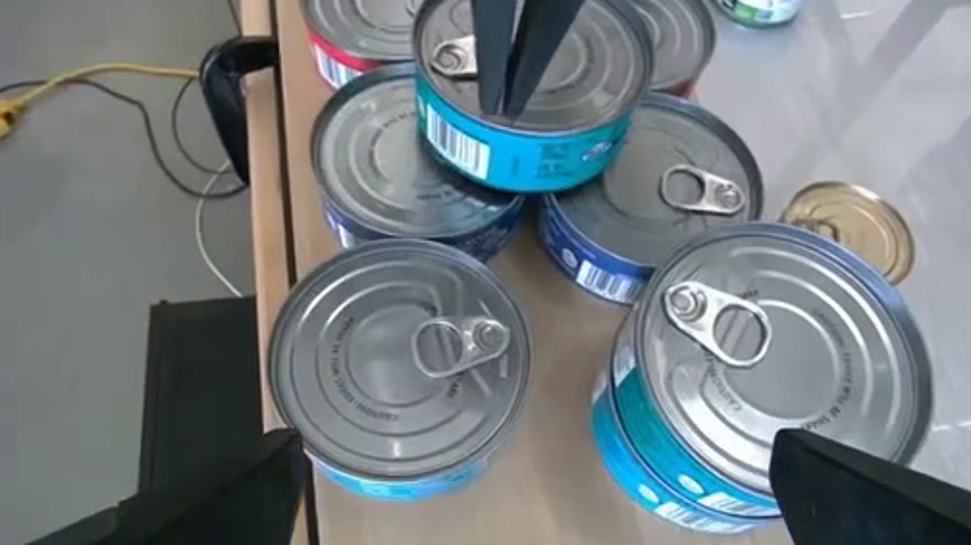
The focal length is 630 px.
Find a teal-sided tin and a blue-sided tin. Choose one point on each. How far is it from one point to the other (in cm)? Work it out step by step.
Teal-sided tin: pixel (769, 339), depth ≈ 17.7 cm
Blue-sided tin: pixel (395, 195), depth ≈ 22.6 cm
Offset in the image plane ≈ 12.5 cm
Depth offset = 22.6 − 17.7 = 4.9 cm
Total distance = √(offset in the image plane² + depth offset²) = √(12.5² + 4.9²) = 13.4 cm
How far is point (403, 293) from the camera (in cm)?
21.2
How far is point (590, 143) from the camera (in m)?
0.207
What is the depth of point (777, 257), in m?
0.189
